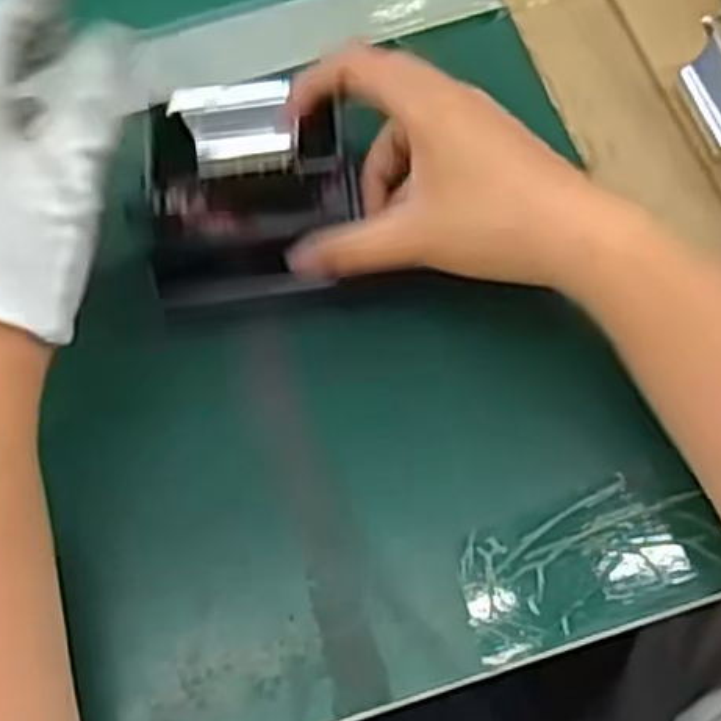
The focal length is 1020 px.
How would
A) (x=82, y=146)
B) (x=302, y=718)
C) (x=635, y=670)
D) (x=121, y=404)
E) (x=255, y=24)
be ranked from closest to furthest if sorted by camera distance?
(x=82, y=146), (x=302, y=718), (x=121, y=404), (x=255, y=24), (x=635, y=670)

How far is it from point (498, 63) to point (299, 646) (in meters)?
0.291

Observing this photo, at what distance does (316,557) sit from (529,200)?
164mm

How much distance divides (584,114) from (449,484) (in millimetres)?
191

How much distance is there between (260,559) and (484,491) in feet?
0.314

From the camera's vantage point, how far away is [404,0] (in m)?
0.520

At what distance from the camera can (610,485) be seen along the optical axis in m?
0.416

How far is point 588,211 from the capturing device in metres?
0.379

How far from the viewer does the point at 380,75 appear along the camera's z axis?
40.3 centimetres

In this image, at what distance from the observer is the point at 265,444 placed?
43.4cm

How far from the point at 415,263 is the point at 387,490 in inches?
3.73

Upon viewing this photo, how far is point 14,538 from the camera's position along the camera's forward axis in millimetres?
356

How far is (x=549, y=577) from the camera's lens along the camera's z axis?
405 millimetres

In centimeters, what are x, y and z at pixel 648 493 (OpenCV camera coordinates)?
(11.6, 5.4, 41.3)

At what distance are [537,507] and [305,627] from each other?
0.344 feet

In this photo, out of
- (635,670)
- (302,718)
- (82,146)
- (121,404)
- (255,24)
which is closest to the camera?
(82,146)

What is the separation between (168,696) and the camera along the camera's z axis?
0.393 meters

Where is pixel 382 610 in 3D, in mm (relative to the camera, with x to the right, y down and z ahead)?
(9, 99, 403)

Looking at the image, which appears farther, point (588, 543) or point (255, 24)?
point (255, 24)

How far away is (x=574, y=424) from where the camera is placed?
425mm

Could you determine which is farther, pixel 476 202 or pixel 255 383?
pixel 255 383

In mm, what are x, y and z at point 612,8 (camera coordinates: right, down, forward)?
(123, -172, 505)

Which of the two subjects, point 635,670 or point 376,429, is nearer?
point 376,429
